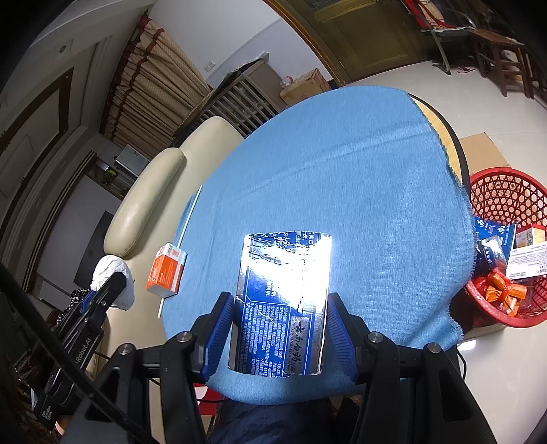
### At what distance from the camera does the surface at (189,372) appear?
6 cm, roughly.

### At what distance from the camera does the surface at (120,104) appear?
240 cm, roughly.

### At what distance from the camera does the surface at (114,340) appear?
51 cm, roughly.

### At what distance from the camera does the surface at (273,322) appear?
10 cm, roughly.

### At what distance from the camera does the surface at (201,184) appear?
85 cm, roughly.

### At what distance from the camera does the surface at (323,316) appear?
10 cm, roughly.

